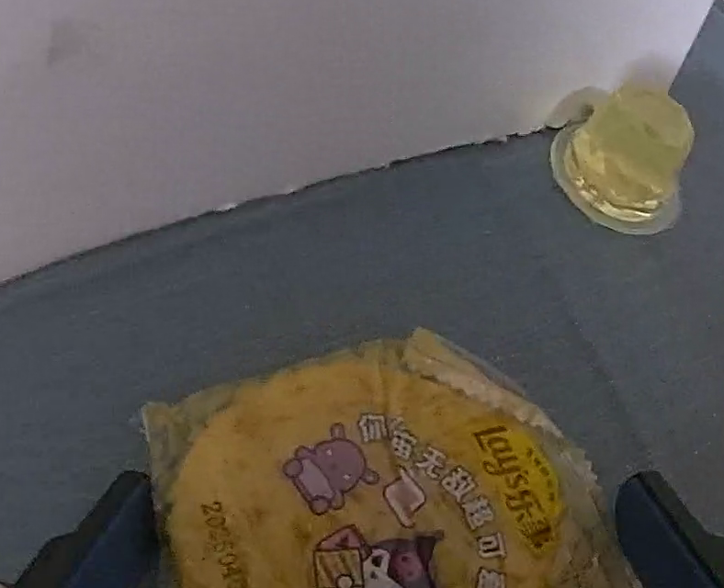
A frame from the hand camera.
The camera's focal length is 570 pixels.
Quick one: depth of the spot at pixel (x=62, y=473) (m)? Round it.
0.11 m

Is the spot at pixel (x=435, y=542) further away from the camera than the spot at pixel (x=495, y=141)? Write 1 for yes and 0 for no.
0

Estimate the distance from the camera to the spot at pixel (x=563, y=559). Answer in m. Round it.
0.09 m

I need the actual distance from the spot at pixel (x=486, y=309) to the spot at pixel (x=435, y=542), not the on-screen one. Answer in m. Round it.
0.06 m

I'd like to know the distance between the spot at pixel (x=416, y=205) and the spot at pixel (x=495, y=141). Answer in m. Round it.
0.04 m

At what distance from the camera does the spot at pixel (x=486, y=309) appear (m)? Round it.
0.14 m

